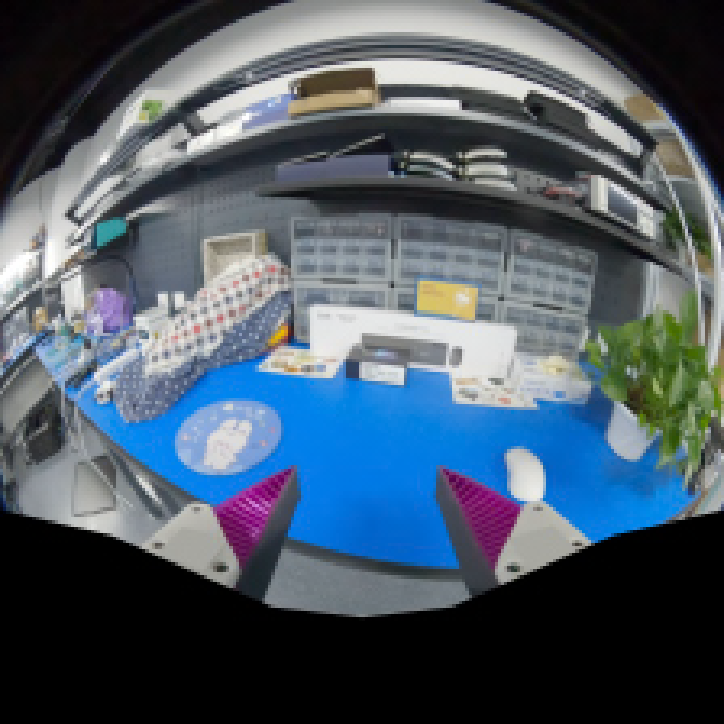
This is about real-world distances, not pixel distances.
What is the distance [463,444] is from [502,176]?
23.40 inches

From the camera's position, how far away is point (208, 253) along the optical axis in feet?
2.933

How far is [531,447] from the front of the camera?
440 millimetres

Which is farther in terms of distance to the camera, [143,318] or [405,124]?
[143,318]

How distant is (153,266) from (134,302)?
0.746 ft

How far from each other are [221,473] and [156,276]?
126.4cm

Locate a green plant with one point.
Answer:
[664,383]

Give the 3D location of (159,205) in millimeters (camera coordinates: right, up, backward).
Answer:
(-992, 763, -937)

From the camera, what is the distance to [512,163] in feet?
1.937

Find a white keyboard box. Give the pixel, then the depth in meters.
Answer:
[412, 331], 0.679 meters

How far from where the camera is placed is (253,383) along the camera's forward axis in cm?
63.9

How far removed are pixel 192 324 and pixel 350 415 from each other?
18.69 inches

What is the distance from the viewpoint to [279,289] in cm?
78.9

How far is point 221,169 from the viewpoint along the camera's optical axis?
808 mm

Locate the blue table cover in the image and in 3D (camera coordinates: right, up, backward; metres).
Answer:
(373, 437), at (0.019, -0.134, -0.483)

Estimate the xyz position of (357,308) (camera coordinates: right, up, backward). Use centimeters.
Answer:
(-1.4, 13.0, -69.4)

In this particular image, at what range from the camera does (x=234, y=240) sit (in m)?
0.902

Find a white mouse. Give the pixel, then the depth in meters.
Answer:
[528,479], 0.340 meters

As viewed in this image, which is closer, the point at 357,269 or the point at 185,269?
the point at 357,269

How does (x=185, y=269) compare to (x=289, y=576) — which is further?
(x=185, y=269)

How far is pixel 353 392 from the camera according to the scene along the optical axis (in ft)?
2.016
